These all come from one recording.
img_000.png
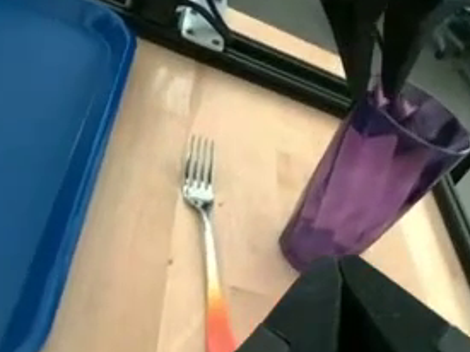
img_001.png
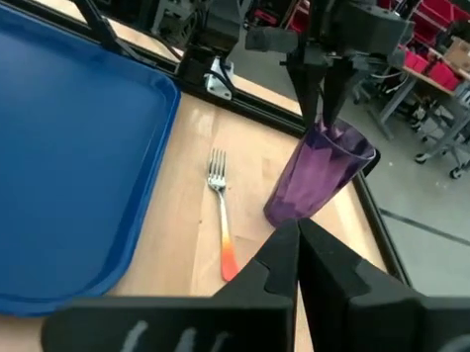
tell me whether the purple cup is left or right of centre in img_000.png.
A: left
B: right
B
